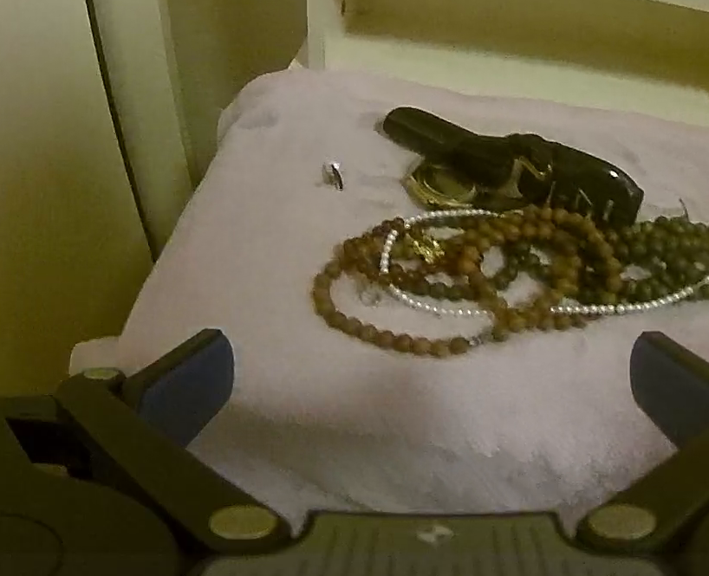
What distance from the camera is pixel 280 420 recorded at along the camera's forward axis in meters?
0.25

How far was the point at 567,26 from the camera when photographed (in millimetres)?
438

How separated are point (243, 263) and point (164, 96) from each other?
0.928 feet

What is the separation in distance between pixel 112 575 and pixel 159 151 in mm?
545

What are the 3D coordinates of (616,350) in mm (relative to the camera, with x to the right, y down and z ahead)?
(112, 29, 266)

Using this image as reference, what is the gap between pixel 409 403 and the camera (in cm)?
25.3

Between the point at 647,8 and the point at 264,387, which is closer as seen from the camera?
the point at 264,387

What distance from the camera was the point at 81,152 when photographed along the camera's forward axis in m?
0.50

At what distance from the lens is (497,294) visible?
0.29 meters

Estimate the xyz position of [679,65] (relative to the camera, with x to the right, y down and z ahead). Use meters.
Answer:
(0.249, -0.167, 0.433)

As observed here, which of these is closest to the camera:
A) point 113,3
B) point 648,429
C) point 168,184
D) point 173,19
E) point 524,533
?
point 524,533

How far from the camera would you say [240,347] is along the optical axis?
0.27 meters

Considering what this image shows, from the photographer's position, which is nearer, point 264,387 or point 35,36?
point 264,387

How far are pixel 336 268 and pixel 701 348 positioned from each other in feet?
0.56

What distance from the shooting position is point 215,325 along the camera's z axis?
0.907 feet

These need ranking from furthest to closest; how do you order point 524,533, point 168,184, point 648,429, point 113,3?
1. point 168,184
2. point 113,3
3. point 648,429
4. point 524,533

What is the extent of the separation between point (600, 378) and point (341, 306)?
0.11 m

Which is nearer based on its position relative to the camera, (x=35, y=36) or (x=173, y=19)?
(x=35, y=36)

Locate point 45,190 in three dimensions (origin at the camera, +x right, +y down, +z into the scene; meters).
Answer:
(-0.245, -0.068, 0.467)

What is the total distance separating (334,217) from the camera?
0.32 meters

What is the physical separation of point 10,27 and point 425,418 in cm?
37.2

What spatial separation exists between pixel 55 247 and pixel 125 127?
124 mm

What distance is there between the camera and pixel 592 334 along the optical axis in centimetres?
27.2
